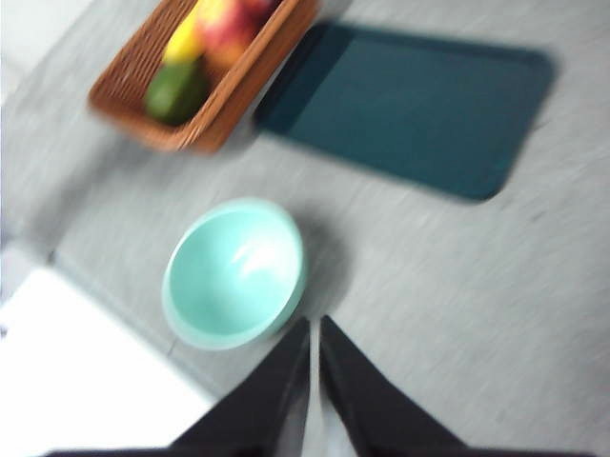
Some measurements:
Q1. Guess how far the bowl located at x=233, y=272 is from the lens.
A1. 0.401 metres

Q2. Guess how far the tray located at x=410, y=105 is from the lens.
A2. 0.411 metres

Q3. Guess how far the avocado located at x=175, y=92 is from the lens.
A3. 0.477 metres

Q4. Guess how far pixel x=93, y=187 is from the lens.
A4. 0.528 metres

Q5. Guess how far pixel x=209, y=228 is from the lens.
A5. 0.376 metres

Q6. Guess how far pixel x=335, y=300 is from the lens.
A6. 0.359 metres

